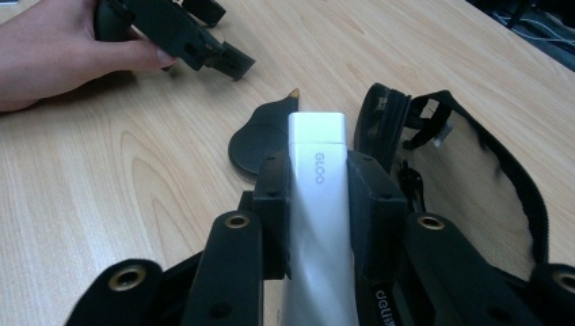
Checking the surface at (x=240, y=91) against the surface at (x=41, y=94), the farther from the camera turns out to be the surface at (x=240, y=91).
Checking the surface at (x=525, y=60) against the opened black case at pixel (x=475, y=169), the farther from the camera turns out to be the surface at (x=525, y=60).
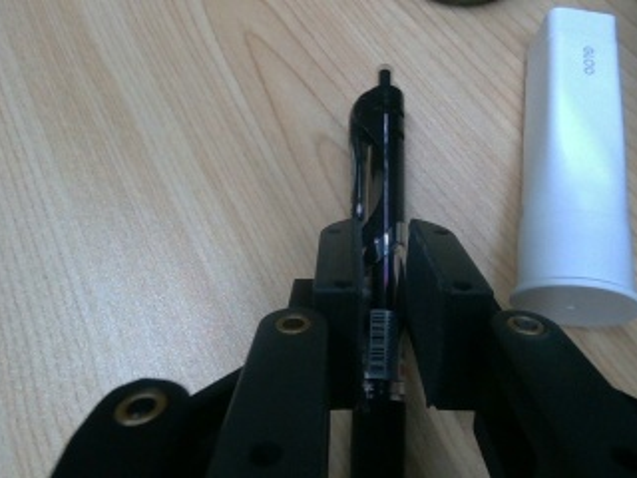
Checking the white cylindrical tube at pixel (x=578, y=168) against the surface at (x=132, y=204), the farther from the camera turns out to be the surface at (x=132, y=204).
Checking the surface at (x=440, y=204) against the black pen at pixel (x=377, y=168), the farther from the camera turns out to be the surface at (x=440, y=204).
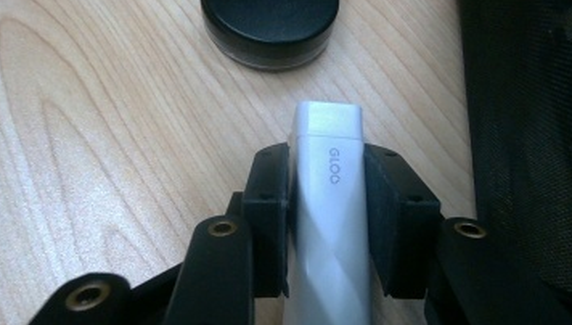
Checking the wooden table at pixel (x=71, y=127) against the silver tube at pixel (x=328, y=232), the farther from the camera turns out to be the wooden table.
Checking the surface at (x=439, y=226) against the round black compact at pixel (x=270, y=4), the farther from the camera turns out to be the round black compact at pixel (x=270, y=4).
